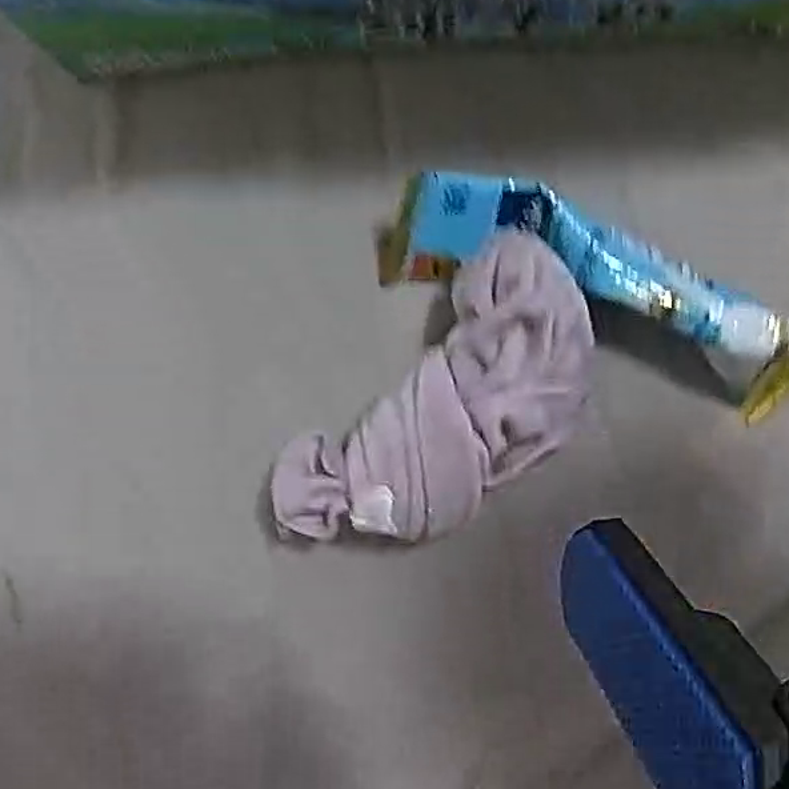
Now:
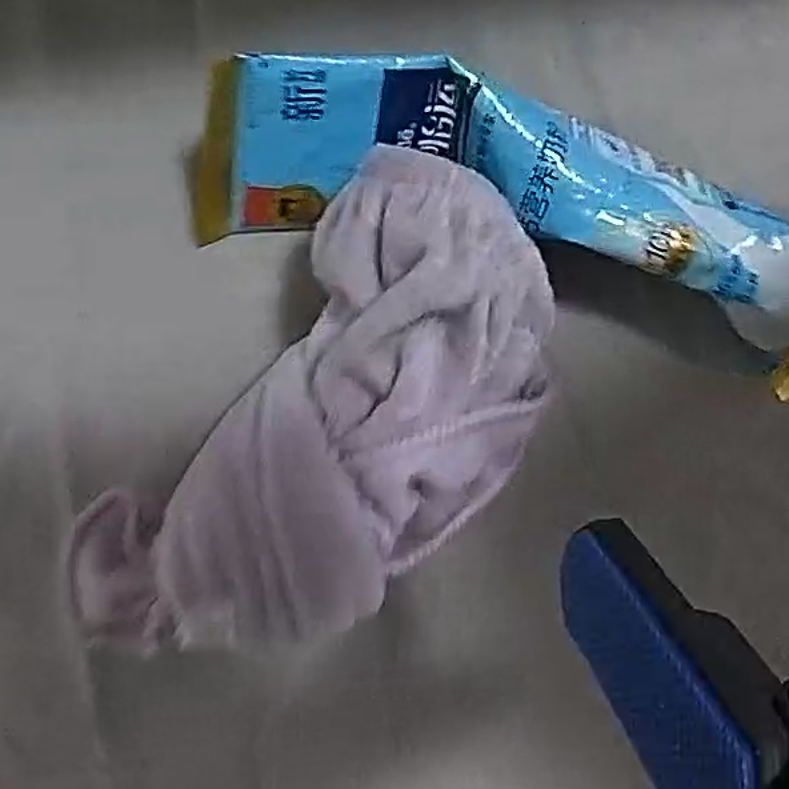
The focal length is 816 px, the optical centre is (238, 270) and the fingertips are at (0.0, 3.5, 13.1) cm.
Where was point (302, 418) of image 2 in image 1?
[442, 379]
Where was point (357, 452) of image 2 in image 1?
[473, 400]
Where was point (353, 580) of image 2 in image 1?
[465, 483]
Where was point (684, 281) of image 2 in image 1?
[674, 328]
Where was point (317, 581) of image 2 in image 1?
[444, 480]
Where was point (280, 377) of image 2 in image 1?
[429, 359]
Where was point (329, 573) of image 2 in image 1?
[451, 475]
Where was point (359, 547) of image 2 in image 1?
[470, 461]
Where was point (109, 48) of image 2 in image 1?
[335, 159]
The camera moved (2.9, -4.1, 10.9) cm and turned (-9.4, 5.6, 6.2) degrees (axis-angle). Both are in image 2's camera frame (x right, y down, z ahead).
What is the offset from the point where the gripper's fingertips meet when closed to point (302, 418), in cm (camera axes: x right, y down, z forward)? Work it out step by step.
In image 1: (442, 379)
Lens distortion: small
Without the rotation = (442, 379) rotated by (9.4, -5.6, -6.2) degrees = (361, 226)
Parallax in y = 226 - 418 = -192 px
Pixels from centre = 226 - 270 = -44 px
Depth = (focal length * move down - pixels from centre * move ahead) / parallax = (816 * (-4.1) - (-44) * 10.9) / (-192) = (-3345.6 - (-479.6)) / (-192) = -2866 / (-192) = 14.9 cm
Right of the camera = (x - centre x) * depth / focal length = (302 - 238) * 14.9 / 816 = 1.2 cm
Down from the camera = (y - centre y) * depth / focal length = (418 - 270) * 14.9 / 816 = 2.7 cm
From the fingertips = (right, down, depth) - fingertips = (1.2, 2.7, 14.9) - (0.0, 3.5, 13.1) = (1.2, -0.8, 1.8) cm
Between the fingers? no
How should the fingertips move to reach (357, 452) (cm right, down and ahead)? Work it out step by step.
In image 1: (473, 400)
Lens distortion: small
Without the rotation = (473, 400) rotated by (9.4, -5.6, -6.2) degrees = (392, 243)
Parallax in y = 243 - 452 = -209 px
Pixels from centre = 243 - 270 = -27 px
Depth = (focal length * move down - pixels from centre * move ahead) / parallax = (816 * (-4.1) - (-27) * 10.9) / (-209) = (-3345.6 - (-294.3)) / (-209) = -3051.3 / (-209) = 14.6 cm
Right of the camera = (x - centre x) * depth / focal length = (357 - 238) * 14.6 / 816 = 2.1 cm
Down from the camera = (y - centre y) * depth / focal length = (452 - 270) * 14.6 / 816 = 3.3 cm
From the fingertips = (right, down, depth) - fingertips = (2.1, 3.3, 14.6) - (0.0, 3.5, 13.1) = (2.1, -0.2, 1.5) cm
Between the fingers? no
